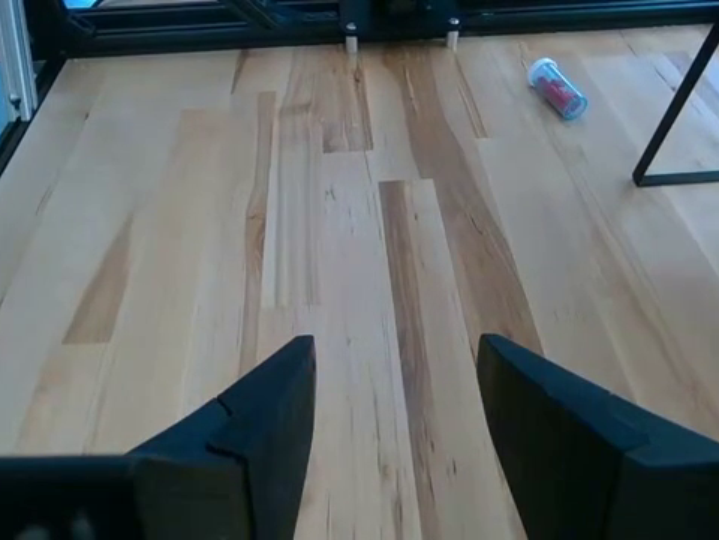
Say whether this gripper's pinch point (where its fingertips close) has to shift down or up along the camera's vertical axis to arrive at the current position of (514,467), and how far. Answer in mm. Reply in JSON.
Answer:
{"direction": "down", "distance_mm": 17}

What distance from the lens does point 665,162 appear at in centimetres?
39.7

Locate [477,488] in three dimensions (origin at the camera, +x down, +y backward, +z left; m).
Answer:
(0.112, -0.249, -0.060)

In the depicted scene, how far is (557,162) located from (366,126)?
0.546 ft

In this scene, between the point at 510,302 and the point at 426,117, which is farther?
the point at 426,117

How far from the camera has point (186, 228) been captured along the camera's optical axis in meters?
0.363

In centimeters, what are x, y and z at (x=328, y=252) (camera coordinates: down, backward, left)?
(-1.2, -34.7, 2.2)

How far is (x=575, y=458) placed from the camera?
0.067 m

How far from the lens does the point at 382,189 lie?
0.385 meters

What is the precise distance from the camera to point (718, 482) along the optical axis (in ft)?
0.145

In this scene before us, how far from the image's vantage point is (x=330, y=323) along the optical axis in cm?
31.1

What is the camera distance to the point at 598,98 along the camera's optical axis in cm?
45.4

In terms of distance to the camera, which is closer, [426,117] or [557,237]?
[557,237]

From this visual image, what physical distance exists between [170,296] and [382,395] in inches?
6.21

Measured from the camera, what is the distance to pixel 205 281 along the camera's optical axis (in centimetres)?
33.3

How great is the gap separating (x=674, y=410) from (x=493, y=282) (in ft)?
0.413

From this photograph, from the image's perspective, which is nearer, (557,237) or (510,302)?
(510,302)

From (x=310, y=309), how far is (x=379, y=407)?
7.9 cm

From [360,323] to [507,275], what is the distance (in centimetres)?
10.7

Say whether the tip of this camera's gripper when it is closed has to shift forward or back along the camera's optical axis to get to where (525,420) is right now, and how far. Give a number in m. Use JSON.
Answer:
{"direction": "back", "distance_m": 0.027}

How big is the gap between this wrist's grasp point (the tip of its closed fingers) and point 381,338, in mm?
196

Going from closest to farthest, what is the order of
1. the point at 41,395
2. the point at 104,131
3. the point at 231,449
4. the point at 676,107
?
the point at 231,449, the point at 41,395, the point at 676,107, the point at 104,131

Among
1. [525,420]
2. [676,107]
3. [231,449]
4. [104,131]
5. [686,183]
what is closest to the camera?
[231,449]

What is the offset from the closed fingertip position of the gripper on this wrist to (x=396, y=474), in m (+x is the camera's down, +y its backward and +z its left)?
(0.089, -0.145, -0.009)

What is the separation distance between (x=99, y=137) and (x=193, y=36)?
0.162m

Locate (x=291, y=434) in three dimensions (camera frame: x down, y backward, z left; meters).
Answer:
(0.027, -0.079, 0.011)

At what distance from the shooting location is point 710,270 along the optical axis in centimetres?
33.0
